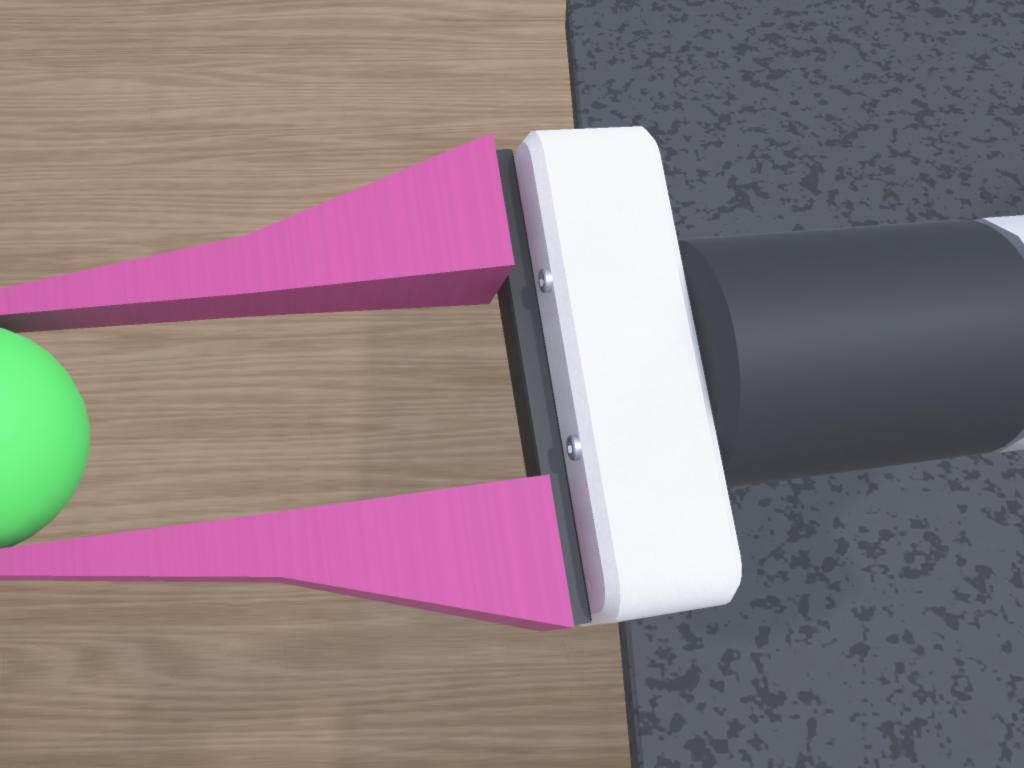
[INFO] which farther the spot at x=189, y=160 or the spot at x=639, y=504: spot at x=189, y=160
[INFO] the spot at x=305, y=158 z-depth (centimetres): 155
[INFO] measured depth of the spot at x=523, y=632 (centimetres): 112
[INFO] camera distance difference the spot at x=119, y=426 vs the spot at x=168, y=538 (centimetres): 108
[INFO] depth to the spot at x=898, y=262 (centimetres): 22
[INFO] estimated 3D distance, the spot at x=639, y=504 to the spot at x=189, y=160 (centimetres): 148
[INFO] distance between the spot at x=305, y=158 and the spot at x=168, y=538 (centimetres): 142
